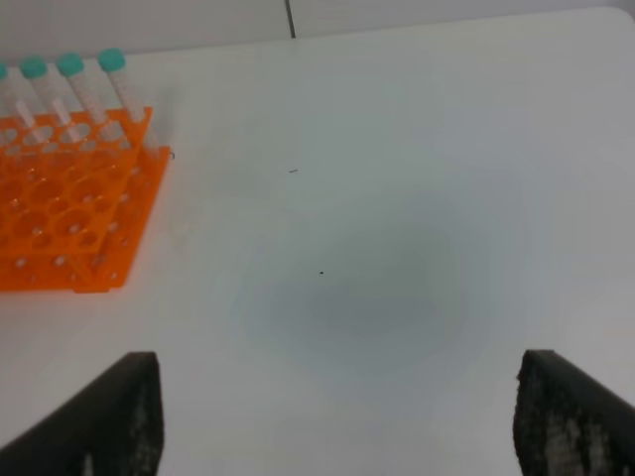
Give the 3D distance separating the spot at pixel [578, 170] and the spot at pixel [70, 192].
16.4 in
Distance from camera: which is greater, the spot at pixel [417, 440] or the desk at [397, 249]? Not visible? Then just say "missing".
the desk at [397, 249]
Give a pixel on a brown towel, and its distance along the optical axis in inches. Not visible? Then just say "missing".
missing
Estimate the distance between the camera and the spot at pixel [107, 44].
28.2 in
